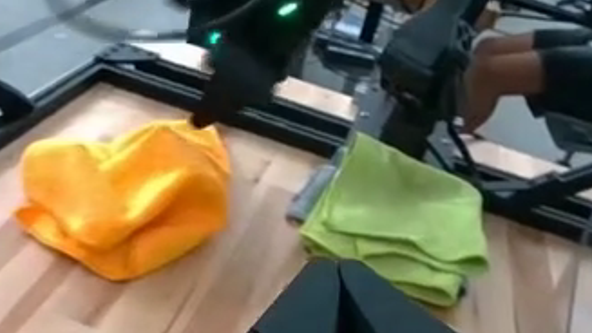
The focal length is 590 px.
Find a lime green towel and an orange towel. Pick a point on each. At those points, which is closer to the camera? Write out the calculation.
Lime green towel: at (393, 219), depth: about 54.2 cm
Orange towel: at (125, 207), depth: about 44.7 cm
Compare the depths: 44.7 < 54.2
Closer: orange towel
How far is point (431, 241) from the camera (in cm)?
52.6
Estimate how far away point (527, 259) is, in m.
0.592
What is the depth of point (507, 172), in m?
0.692
